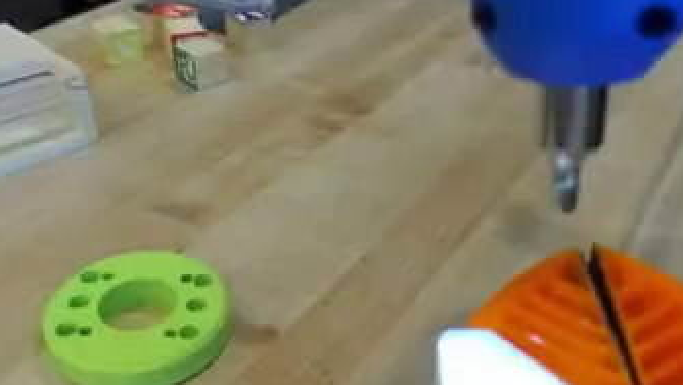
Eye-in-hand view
range pixel column 185, row 41 to pixel column 317, row 359 (mm) = 336
far object pixel column 407, row 160 vs pixel column 465, row 41 = pixel column 465, row 41
pixel column 317, row 359 depth from viewpoint (mm) = 376
range to pixel column 185, row 41 (mm) = 619
pixel column 375, row 267 z-depth (mm) = 437
d(pixel column 465, row 41, pixel column 407, row 160) (mm) = 229
